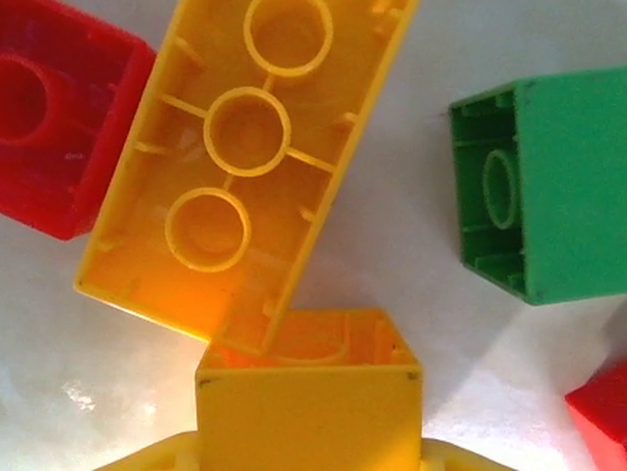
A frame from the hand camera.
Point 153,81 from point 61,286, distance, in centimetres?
4.9 centimetres
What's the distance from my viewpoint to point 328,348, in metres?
Estimated at 0.087 metres.
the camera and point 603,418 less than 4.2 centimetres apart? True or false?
False
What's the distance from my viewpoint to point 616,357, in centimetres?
Looks like 11.5 centimetres.
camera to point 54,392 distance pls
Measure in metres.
Somewhere near 0.110 metres.
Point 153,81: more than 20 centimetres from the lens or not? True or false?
False
